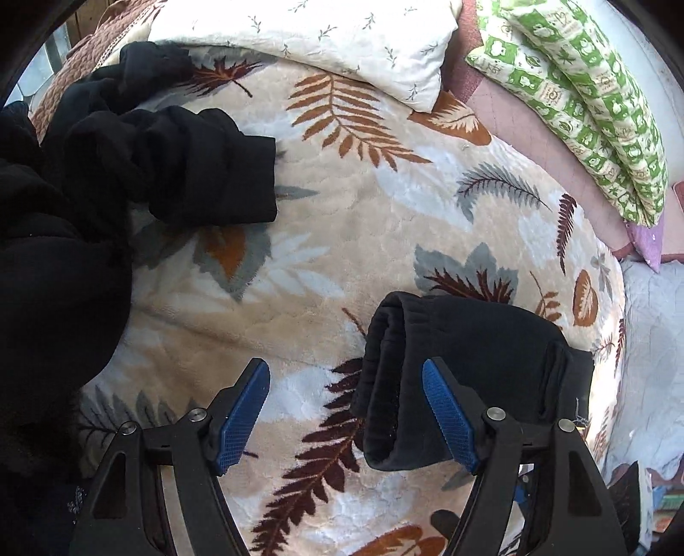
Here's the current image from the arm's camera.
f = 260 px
**From where the camera stands, is the spot at pixel (328, 333) or the spot at pixel (361, 197) closer?**
the spot at pixel (328, 333)

**depth of the blanket at pixel (342, 239)
(Unit: centimeters)**
20.5 cm

**From the camera, how far is the spot at pixel (190, 405)? (Unit: centimeters)**
14.3 cm

**Find out if the spot at pixel (249, 326) is farther than 10 cm from the camera**
yes

**Based on this photo, what's the distance between the spot at pixel (281, 288) and the blanket at pixel (342, 239)? (Unit: centimeters)**
6.3 cm

